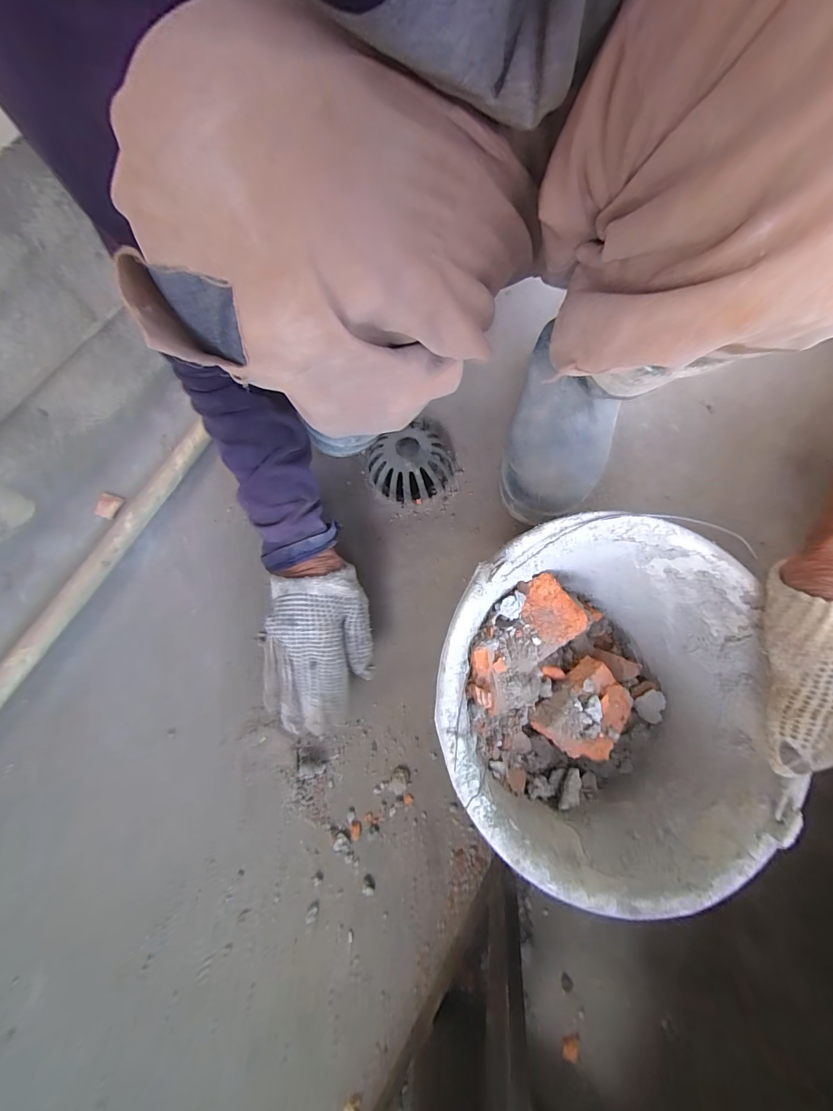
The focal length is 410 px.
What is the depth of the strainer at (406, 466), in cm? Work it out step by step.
Opposite edges: (366, 462), (457, 462)
Actual size: about 10.9 cm
Size in pixels = 457 - 366 = 91 px
Depth = focal length * actual size / size in pixels = 410 * 10.9 / 91 = 49.1 cm
